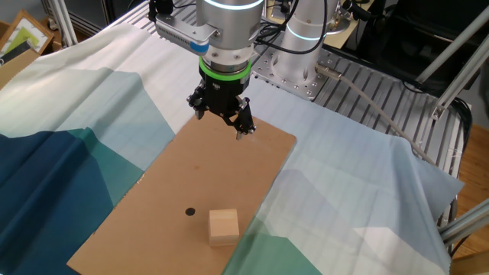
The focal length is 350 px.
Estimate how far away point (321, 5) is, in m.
0.934
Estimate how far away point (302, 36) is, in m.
1.016
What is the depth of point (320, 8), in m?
0.941
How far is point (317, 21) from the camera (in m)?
0.970
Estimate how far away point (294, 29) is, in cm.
101.8
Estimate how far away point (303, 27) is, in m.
0.994
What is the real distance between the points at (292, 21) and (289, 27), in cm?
2.4
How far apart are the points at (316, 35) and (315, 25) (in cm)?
3.6
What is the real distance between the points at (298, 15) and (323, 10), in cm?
7.2
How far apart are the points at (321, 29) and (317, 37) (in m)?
0.026
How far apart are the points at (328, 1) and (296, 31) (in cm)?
12.9
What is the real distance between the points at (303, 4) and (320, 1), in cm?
4.8
